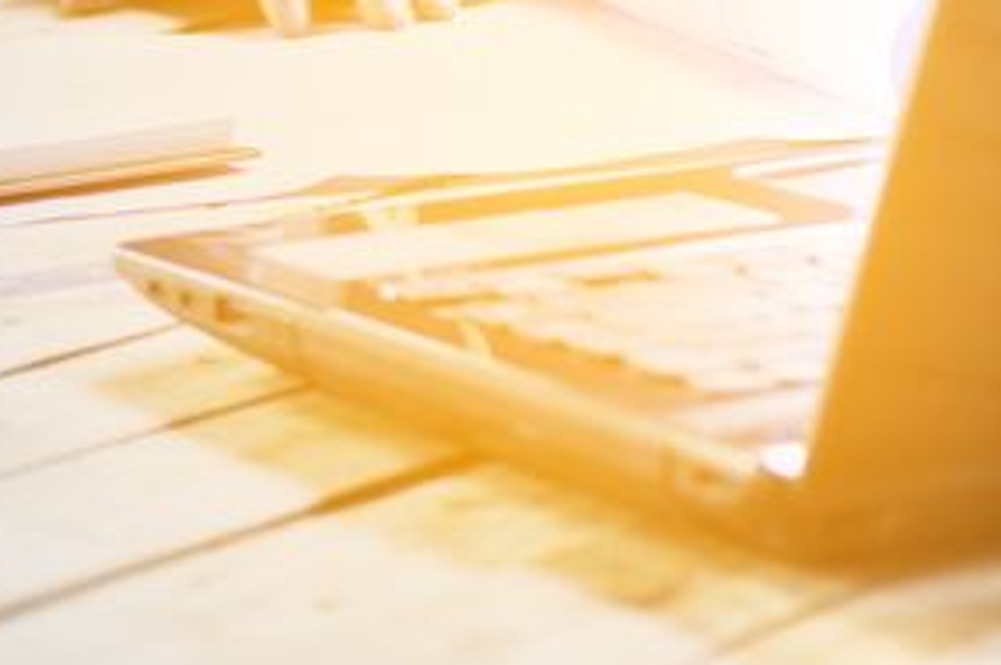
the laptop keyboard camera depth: 4.1 ft.
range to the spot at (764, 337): 4.0 ft.
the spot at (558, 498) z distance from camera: 4.0 ft.
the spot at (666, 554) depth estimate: 3.9 ft.
